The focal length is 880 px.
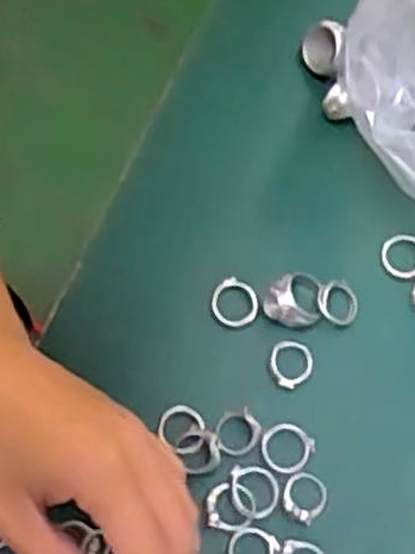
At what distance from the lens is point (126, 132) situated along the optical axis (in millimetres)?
1265

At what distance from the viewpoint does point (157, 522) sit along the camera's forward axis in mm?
315

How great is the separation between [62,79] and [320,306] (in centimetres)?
92.2

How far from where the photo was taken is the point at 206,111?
0.464 metres

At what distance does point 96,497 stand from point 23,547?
3.6cm

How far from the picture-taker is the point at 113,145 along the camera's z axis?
1.276 m

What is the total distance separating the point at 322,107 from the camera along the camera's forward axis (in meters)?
0.459

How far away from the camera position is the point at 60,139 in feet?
4.233

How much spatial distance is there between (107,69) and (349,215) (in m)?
0.886

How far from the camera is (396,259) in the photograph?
0.442 m

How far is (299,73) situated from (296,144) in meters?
0.042

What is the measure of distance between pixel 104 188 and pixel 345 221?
90.6 cm

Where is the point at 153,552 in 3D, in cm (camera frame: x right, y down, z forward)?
(-1.9, 9.6, 31.2)

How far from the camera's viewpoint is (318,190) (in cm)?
45.4

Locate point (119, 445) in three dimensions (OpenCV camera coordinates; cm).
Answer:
(-3.1, 6.0, 31.4)

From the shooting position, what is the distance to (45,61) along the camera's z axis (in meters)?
1.257

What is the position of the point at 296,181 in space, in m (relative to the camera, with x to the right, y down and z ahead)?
(0.045, -0.049, 0.454)
